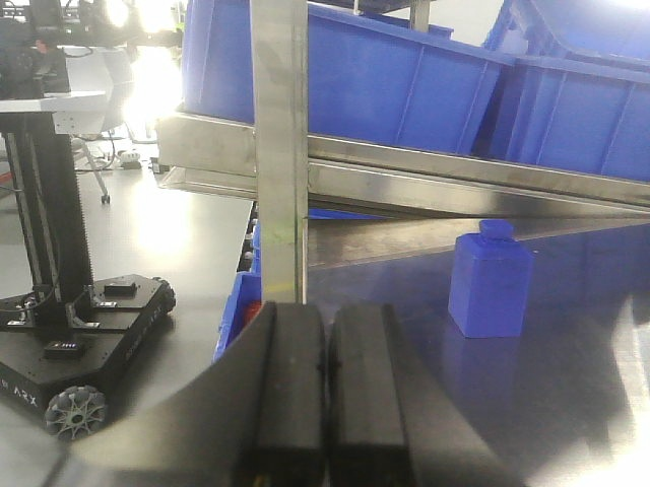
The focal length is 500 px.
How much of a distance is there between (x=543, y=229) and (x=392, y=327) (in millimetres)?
604

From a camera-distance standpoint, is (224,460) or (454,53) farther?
(454,53)

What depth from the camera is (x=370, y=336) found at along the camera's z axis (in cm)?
9.6

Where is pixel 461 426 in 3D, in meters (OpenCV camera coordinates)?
(0.021, 0.030, 0.073)

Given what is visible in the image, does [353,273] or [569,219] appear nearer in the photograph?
[353,273]

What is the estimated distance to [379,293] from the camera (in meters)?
0.459

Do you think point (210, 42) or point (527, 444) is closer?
point (527, 444)

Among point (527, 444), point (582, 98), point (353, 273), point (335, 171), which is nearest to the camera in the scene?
point (527, 444)

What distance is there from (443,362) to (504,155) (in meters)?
0.484

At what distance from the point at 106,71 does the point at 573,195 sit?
1076mm

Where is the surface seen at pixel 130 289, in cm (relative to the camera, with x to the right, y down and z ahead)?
(-64.6, 24.4, 177.9)

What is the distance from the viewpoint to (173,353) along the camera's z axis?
1.683 metres

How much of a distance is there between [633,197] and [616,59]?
7.68 inches

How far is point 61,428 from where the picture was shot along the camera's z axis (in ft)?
4.318

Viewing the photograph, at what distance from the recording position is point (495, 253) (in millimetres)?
374

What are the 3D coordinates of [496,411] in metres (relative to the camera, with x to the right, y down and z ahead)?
(0.115, 0.120, 0.315)

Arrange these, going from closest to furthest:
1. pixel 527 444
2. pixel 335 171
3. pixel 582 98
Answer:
pixel 527 444 → pixel 335 171 → pixel 582 98

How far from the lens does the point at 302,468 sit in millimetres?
70

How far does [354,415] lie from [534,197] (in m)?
0.676

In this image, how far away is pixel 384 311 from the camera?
0.352 feet

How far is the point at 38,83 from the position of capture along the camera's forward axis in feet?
3.749

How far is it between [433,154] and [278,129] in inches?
8.73

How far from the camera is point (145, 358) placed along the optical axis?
165.5cm
